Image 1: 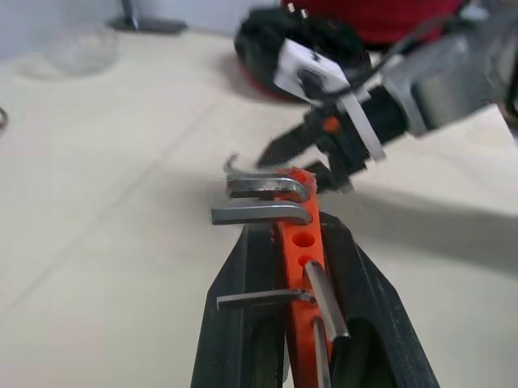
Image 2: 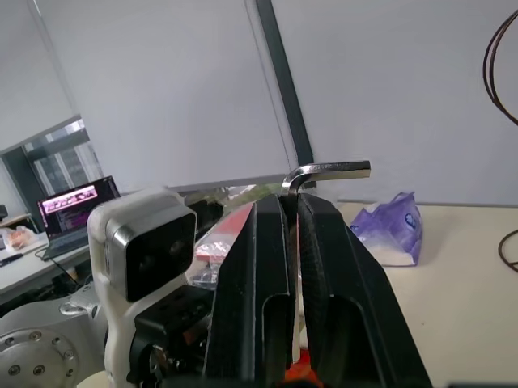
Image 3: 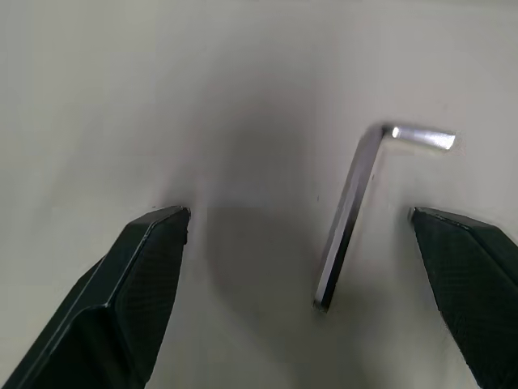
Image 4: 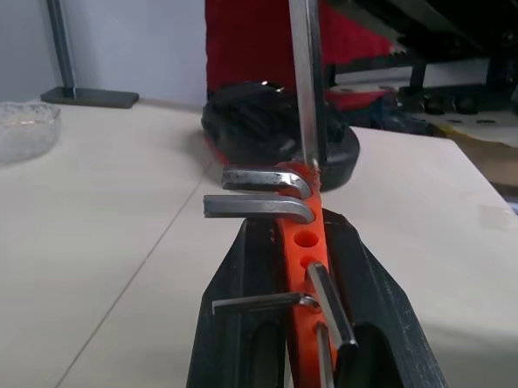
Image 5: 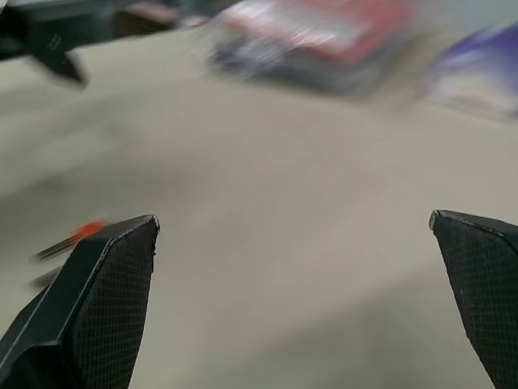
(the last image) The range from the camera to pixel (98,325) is 6.4 cm.
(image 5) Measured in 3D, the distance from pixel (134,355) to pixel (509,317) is 7.1 cm.
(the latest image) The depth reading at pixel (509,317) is 7.1 cm.
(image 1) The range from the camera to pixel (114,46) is 51.5 cm.
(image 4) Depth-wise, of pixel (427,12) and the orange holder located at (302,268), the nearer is the orange holder located at (302,268).
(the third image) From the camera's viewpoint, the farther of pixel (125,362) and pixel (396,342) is pixel (396,342).
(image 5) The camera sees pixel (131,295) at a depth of 7.9 cm.
